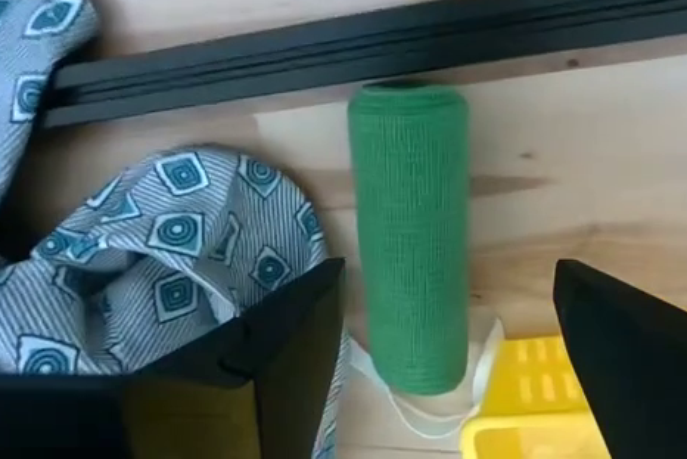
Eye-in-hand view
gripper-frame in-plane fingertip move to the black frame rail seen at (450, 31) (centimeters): right 0.3 / up 5.1
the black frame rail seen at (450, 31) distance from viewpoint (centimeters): 14.7
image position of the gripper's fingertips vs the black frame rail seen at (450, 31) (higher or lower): lower
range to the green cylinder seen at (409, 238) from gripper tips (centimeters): 4.4
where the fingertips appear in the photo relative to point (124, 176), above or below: below
